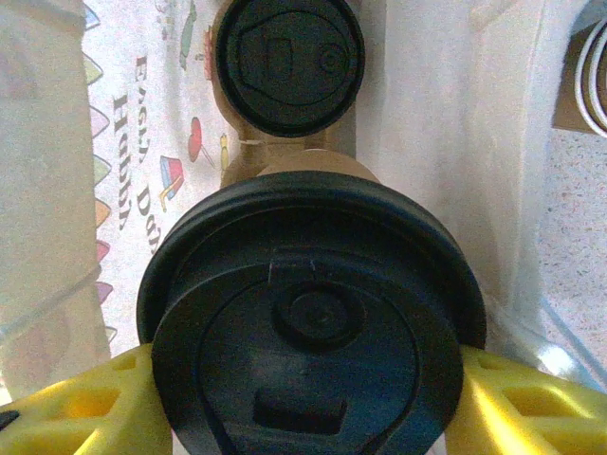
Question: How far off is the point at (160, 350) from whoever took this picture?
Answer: 80 millimeters or so.

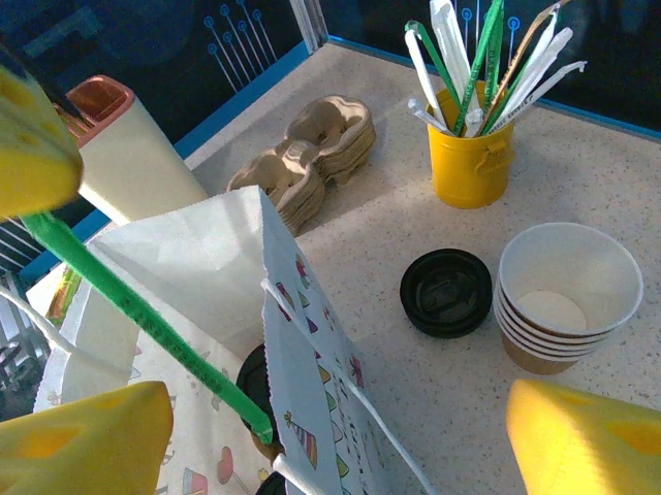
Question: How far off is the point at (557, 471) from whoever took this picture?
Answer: 74 millimeters or so.

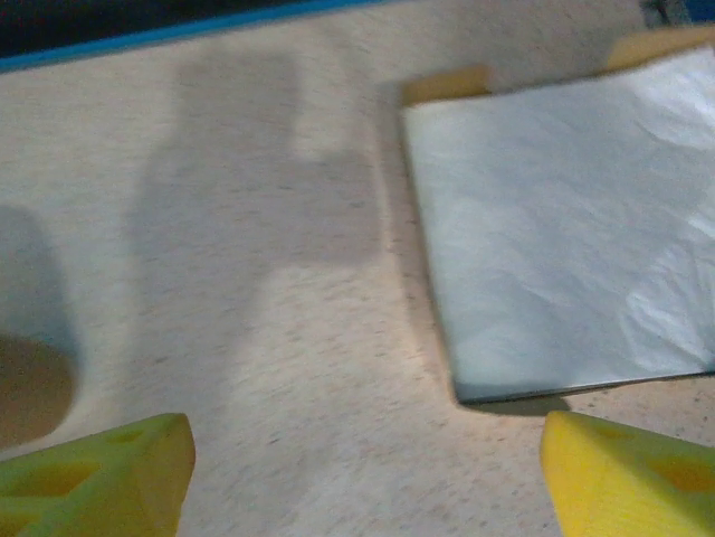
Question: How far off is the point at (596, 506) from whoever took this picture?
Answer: 73 millimeters or so.

